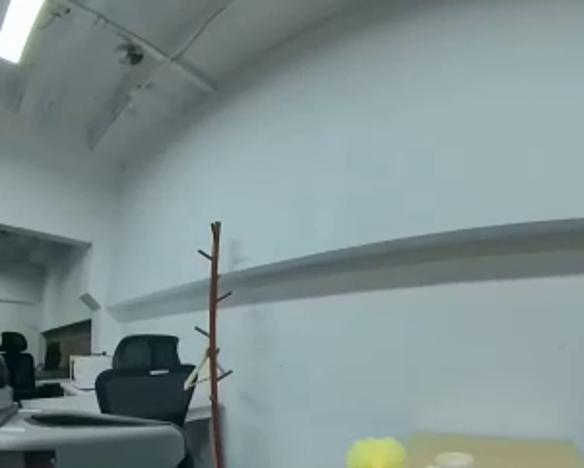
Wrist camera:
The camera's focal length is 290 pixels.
If I'm looking through this camera, how far away is point <412, 336>? Answer in feet. No need to be exact. Answer in a sentence. -> It's 3 ft away.
If I'm looking through this camera, how far away is point <183, 307>? Answer in feet. No need to be exact. Answer in a sentence. -> It's 7 ft away.
If I'm looking through this camera, how far away is point <229, 239>? Answer in feet. No need to be exact. Answer in a sentence. -> It's 5 ft away.
